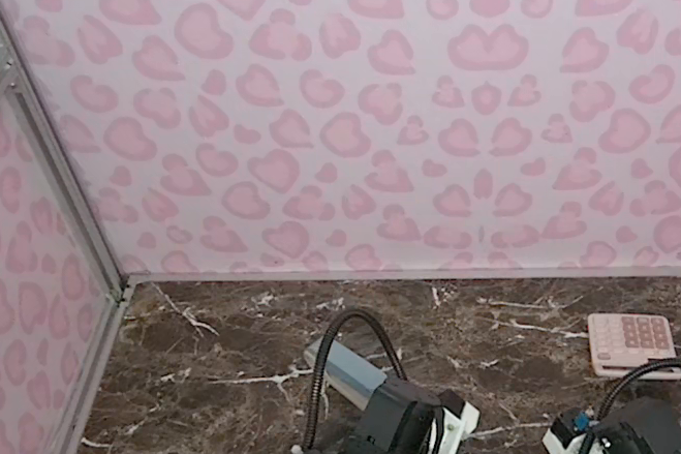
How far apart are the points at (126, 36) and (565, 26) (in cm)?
54.9
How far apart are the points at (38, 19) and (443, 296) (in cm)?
64.7
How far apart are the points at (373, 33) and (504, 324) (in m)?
0.449
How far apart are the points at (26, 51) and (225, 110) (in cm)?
24.7
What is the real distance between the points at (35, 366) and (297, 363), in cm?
35.3
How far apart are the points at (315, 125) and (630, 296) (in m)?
0.539
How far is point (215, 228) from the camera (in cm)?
119.4
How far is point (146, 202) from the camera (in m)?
1.162
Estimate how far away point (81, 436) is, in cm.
105.4
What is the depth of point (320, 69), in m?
1.003
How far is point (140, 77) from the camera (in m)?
1.001
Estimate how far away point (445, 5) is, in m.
0.943
